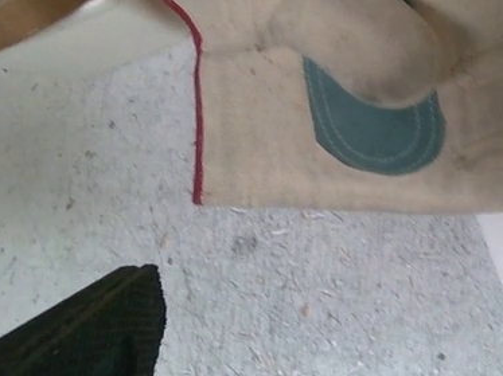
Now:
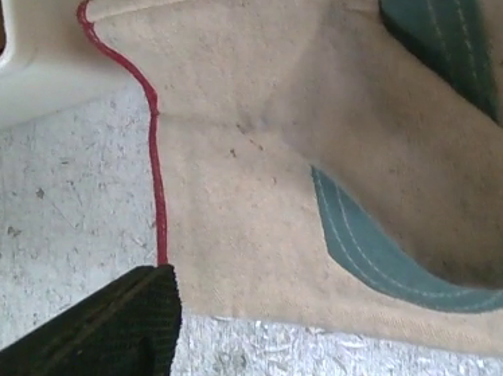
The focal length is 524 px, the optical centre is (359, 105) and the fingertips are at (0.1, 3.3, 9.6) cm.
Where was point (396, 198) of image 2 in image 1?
[345, 55]
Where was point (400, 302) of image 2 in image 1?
[365, 174]
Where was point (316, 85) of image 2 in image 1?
out of view
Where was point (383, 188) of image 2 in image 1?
[334, 49]
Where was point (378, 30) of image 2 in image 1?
out of view
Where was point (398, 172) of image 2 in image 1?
[346, 38]
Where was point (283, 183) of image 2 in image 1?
[285, 88]
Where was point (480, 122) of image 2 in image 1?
out of view
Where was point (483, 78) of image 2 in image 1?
out of view
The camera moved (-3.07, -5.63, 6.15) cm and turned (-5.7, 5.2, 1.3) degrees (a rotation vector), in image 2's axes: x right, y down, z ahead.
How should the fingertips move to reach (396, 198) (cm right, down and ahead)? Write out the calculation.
Same point in image 1: (345, 55)
Lens distortion: small
Corrected for the turn = (345, 55) rotated by (5.7, -5.2, -1.3) degrees = (295, 2)
Parallax in y = 2 − 198 = -196 px
Pixels from centre = 2 − 105 = -103 px
Depth = (focal length × move down − pixels from centre × move ahead) ÷ parallax = (524 × (-5.63) − (-103) × 6.15) ÷ (-196) = (-2950.12 − (-633.45)) ÷ (-196) = -2316.67 ÷ (-196) = 11.8 cm
Right of the camera = (x − centre x) × depth ÷ focal length = (396 − 359) × 11.8 ÷ 524 = 0.8 cm
Down from the camera = (y − centre y) × depth ÷ focal length = (198 − 105) × 11.8 ÷ 524 = 2.1 cm
Offset = (right, down, depth) − fingertips = (0.8, 2.1, 11.8) − (0.1, 3.3, 9.6) = (0.7, -1.2, 2.2) cm
Would closing now pinch that exact spot? no
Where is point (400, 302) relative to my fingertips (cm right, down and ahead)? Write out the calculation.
Same point in image 1: (365, 174)
Lens distortion: small
Corrected for the turn = (365, 174) rotated by (5.7, -5.2, -1.3) degrees = (318, 122)
Parallax in y = 122 − 302 = -180 px
Pixels from centre = 122 − 105 = 17 px
Depth = (focal length × move down − pixels from centre × move ahead) ÷ parallax = (524 × (-5.63) − 17 × 6.15) ÷ (-180) = (-2950.12 − 104.55) ÷ (-180) = -3054.67 ÷ (-180) = 17.0 cm
Right of the camera = (x − centre x) × depth ÷ focal length = (400 − 359) × 17.0 ÷ 524 = 1.3 cm
Down from the camera = (y − centre y) × depth ÷ focal length = (302 − 105) × 17.0 ÷ 524 = 6.4 cm
Offset = (right, down, depth) − fingertips = (1.3, 6.4, 17.0) − (0.1, 3.3, 9.6) = (1.2, 3.1, 7.4) cm
Would closing now pinch that exact spot? no
